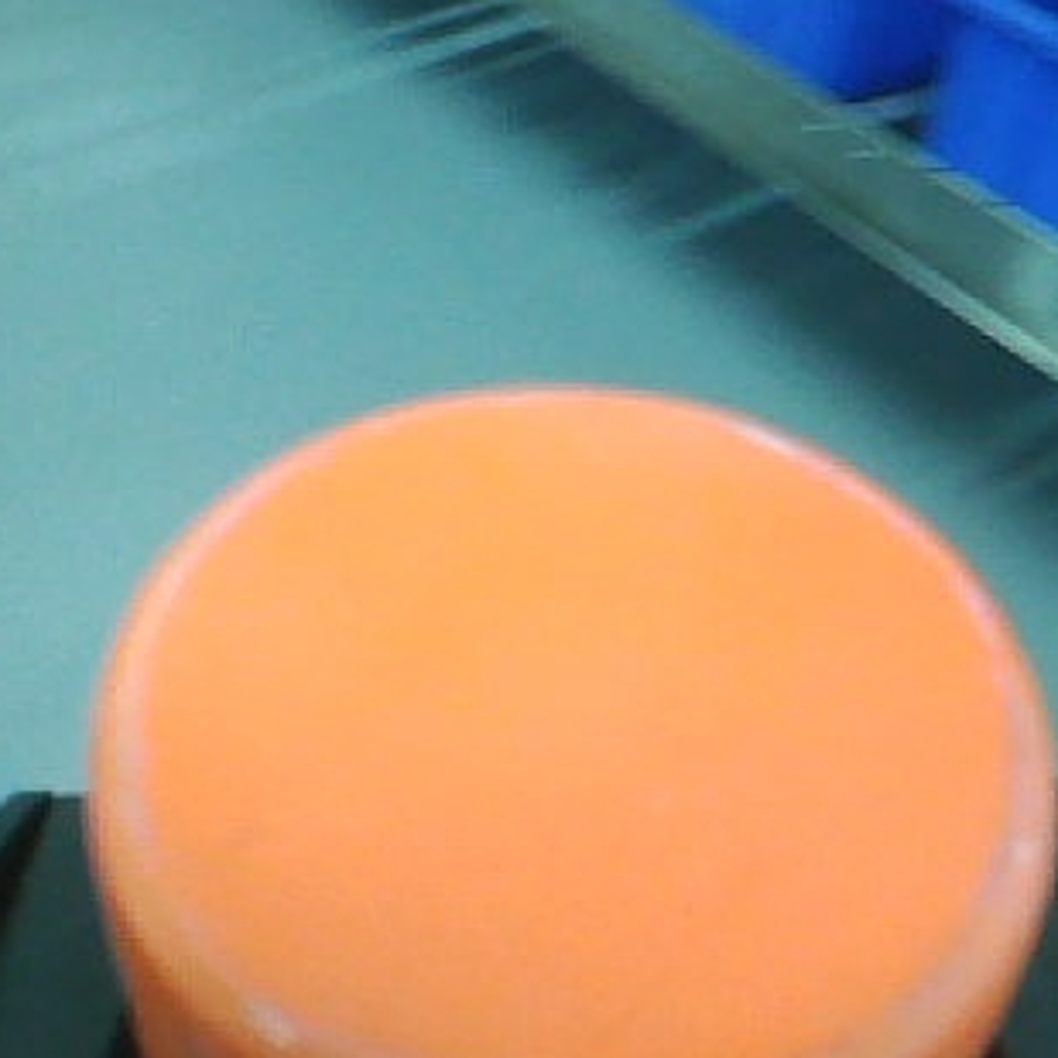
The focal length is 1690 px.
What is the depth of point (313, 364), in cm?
178.4
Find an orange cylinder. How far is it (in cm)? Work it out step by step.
Location: (573, 778)
Edges: (94, 850), (1052, 850)
Apparent size = 1052 − 94 = 958 px
Actual size ≈ 5.0 cm
Depth = focal length × actual size ÷ apparent size = 1690 × 5.0 ÷ 958 = 8.8 cm
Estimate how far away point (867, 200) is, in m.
1.477
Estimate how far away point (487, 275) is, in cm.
190.5
